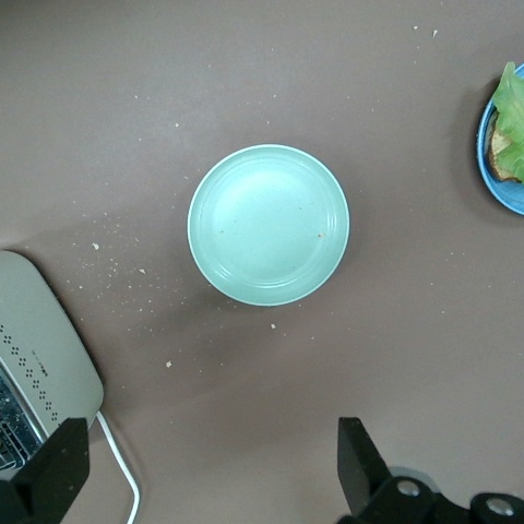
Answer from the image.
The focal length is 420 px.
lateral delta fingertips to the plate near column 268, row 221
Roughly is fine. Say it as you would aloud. right by four centimetres
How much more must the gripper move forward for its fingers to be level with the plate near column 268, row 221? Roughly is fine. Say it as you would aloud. thirty-eight centimetres
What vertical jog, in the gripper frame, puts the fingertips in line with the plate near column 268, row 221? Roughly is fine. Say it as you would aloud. up by nine centimetres
